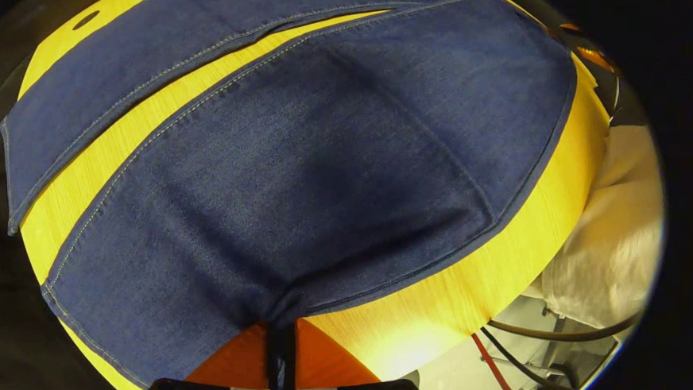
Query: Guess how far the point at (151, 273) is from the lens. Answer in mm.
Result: That's 111 millimetres.
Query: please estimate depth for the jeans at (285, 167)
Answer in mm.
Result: The jeans at (285, 167) sits about 133 millimetres away.
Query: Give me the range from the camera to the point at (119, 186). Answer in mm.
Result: It's about 117 millimetres away.
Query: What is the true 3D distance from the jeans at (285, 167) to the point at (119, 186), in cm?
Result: Somewhere around 11.5 centimetres.
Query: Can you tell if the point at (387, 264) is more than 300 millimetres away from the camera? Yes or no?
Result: no
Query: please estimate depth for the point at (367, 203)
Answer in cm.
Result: Roughly 13.6 centimetres.
